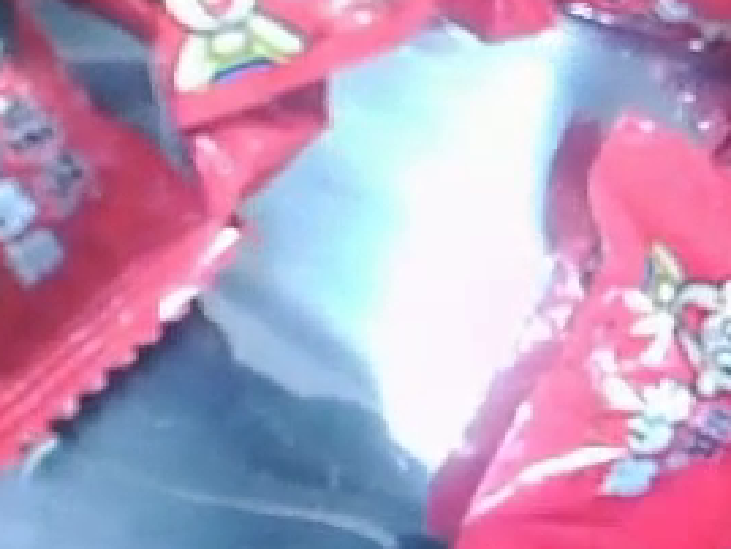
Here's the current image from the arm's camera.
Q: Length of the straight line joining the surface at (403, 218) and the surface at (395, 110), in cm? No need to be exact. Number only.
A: 1
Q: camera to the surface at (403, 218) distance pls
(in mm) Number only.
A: 119
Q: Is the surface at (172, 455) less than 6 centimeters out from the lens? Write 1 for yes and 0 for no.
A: 0
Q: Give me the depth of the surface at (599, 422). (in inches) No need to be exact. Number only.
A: 4
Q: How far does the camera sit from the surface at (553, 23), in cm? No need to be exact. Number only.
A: 11
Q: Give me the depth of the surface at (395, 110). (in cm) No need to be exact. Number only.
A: 12
